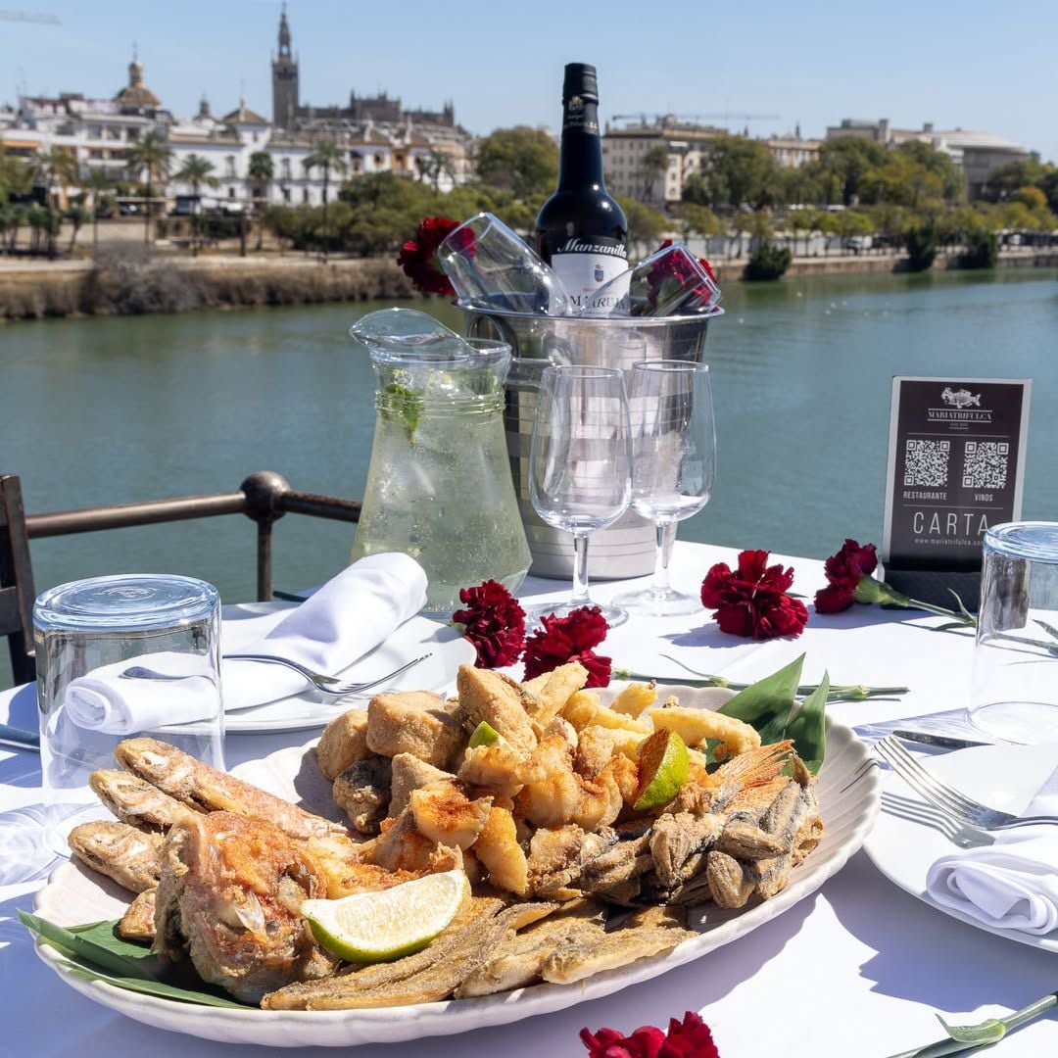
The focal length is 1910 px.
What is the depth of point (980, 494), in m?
1.320
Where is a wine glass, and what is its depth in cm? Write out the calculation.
Location: (670, 465)
Edges: (661, 616), (674, 360)
Size in the image = sqrt((674 - 661)**2 + (616 - 360)**2) = 256 px
Physical size ~ 16.8 cm
Distance from the camera = focal length * physical size / size in the image = 1910 * 16.8 / 256 = 125.3 cm
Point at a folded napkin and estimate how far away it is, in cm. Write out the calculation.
Location: (257, 683)
Edges: (76, 724), (425, 587)
Size in the image = sqrt((425 - 76)**2 + (724 - 587)**2) = 375 px
Physical size ~ 21.8 cm
Distance from the camera = focal length * physical size / size in the image = 1910 * 21.8 / 375 = 111.0 cm
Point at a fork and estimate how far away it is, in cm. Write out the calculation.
Location: (301, 669)
Edges: (122, 671), (432, 656)
Size in the image = sqrt((432 - 122)**2 + (671 - 656)**2) = 310 px
Physical size ~ 17.7 cm
Distance from the camera = focal length * physical size / size in the image = 1910 * 17.7 / 310 = 109.1 cm
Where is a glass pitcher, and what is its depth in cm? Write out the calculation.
Location: (444, 470)
Edges: (435, 349), (454, 609)
Size in the image = sqrt((454 - 435)**2 + (609 - 349)**2) = 261 px
Physical size ~ 17.6 cm
Distance from the camera = focal length * physical size / size in the image = 1910 * 17.6 / 261 = 128.8 cm
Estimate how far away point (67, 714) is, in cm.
95.4
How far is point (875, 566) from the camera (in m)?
1.348
